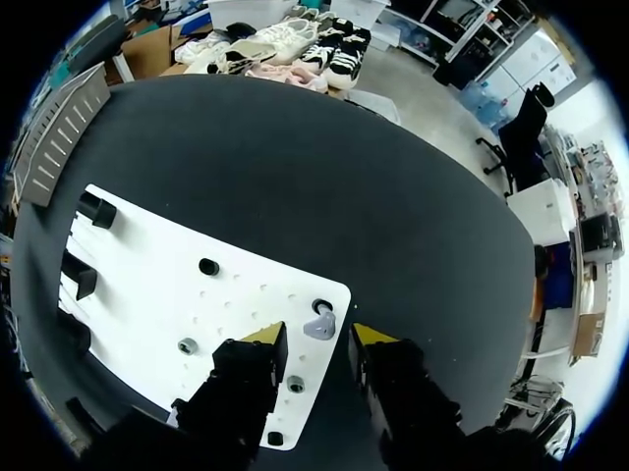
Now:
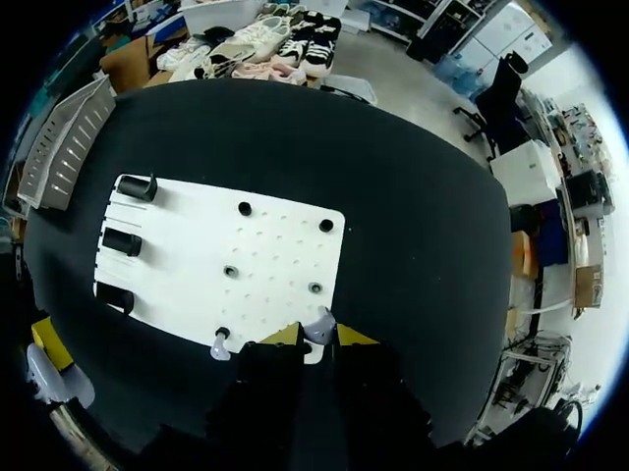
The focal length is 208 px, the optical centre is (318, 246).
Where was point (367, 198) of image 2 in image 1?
[386, 263]
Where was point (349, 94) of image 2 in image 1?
[372, 112]
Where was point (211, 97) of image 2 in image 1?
[203, 94]
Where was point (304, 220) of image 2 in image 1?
[291, 293]
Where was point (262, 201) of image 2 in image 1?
[236, 258]
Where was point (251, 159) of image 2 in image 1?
[231, 187]
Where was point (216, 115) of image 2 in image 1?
[202, 118]
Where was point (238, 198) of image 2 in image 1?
[203, 249]
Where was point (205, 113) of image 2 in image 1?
[190, 114]
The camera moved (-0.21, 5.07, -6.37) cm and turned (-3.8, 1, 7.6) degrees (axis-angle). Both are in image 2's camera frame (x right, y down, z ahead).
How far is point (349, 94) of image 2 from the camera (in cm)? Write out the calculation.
Match in image 1: (372, 112)
Lens distortion: too large to triangulate
Depth by eye ≈ 99.1 cm
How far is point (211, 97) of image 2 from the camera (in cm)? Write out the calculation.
Match in image 1: (203, 94)
Lens distortion: too large to triangulate
Depth by eye ≈ 20.8 cm
